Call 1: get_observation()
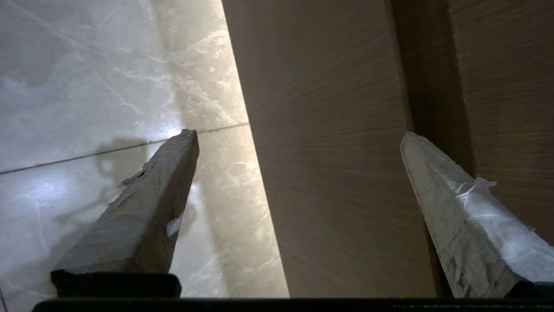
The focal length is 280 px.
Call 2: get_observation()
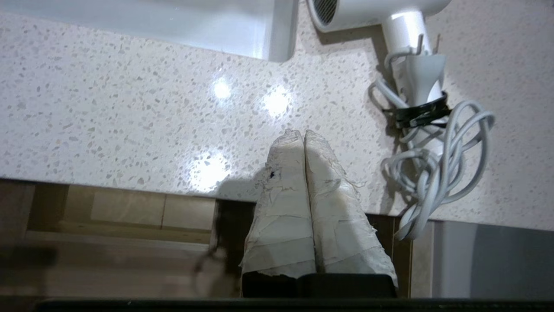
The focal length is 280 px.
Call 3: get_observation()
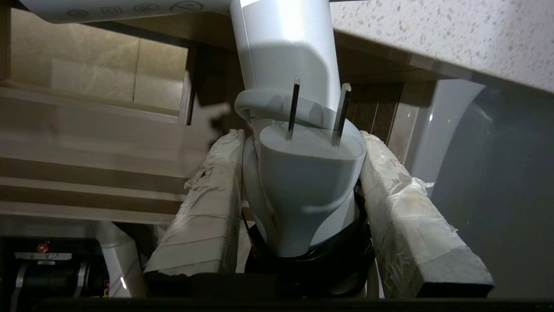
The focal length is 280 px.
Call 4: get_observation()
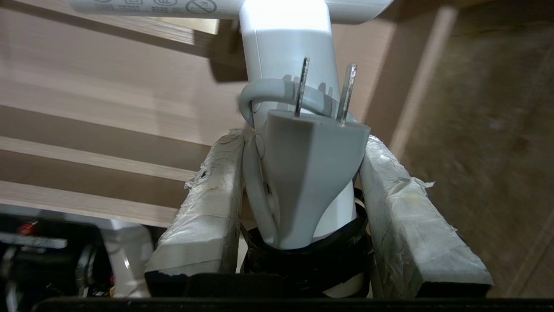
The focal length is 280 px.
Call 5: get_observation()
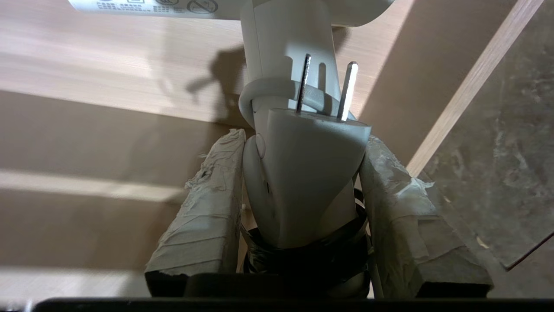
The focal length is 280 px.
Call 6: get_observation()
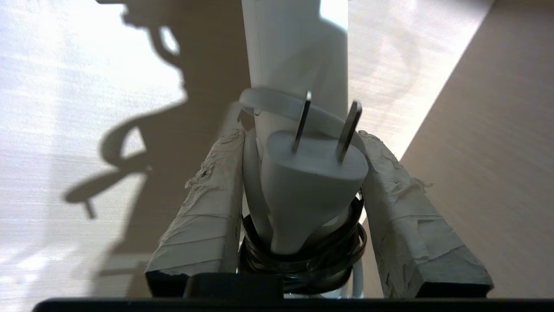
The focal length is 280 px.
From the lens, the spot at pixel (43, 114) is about 14.0 centimeters away.
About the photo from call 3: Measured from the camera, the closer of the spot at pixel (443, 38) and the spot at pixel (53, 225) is the spot at pixel (443, 38).
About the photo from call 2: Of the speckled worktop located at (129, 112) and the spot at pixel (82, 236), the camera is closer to the speckled worktop located at (129, 112).
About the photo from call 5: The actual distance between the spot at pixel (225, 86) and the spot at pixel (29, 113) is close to 19.9 centimeters.
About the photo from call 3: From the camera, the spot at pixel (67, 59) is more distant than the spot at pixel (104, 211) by 30.6 centimeters.
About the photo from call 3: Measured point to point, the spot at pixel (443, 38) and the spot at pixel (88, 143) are 76.3 centimeters apart.
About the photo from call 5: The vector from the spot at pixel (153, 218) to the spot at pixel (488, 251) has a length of 33.3 centimeters.
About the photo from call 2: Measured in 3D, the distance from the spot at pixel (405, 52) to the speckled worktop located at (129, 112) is 23.8 centimeters.
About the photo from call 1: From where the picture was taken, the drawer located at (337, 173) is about 22.5 centimeters away.
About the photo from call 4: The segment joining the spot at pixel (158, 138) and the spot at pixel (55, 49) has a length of 19.9 centimeters.
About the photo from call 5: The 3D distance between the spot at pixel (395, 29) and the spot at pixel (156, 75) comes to 24.7 centimeters.
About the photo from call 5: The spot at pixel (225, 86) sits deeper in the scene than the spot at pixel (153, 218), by 6.5 centimeters.
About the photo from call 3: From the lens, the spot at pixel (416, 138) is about 53.5 centimeters away.
